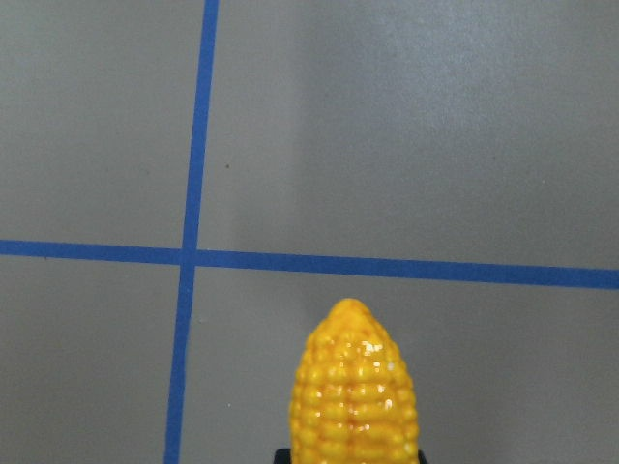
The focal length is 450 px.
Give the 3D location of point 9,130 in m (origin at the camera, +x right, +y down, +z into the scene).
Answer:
(-0.212, -0.070, 0.314)

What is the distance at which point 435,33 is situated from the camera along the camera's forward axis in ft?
0.855

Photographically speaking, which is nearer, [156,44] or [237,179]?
[237,179]

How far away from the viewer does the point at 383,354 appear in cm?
14.3

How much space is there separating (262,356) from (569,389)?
0.543 feet

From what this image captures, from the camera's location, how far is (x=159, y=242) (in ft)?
0.928

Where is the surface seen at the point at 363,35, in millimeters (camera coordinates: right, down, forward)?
(32, -118, 269)

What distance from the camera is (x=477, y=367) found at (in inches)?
9.43

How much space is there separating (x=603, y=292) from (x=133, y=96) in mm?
302

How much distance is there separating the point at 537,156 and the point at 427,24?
9.9cm

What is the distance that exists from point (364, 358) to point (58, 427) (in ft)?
0.804

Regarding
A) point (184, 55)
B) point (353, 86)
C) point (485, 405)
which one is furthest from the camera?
point (184, 55)

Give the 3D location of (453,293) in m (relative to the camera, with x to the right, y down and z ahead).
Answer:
(0.079, 0.035, 0.245)

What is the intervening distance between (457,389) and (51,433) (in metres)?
0.254

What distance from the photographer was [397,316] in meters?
0.250

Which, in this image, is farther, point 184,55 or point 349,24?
point 184,55

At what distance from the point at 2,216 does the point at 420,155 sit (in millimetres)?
283

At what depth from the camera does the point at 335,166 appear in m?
0.265

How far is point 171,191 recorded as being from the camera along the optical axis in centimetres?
28.4

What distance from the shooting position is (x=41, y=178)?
1.000 feet

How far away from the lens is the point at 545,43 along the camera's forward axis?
24.8cm

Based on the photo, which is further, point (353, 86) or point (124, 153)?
point (124, 153)

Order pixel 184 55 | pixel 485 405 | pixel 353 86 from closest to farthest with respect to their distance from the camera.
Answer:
pixel 485 405 < pixel 353 86 < pixel 184 55
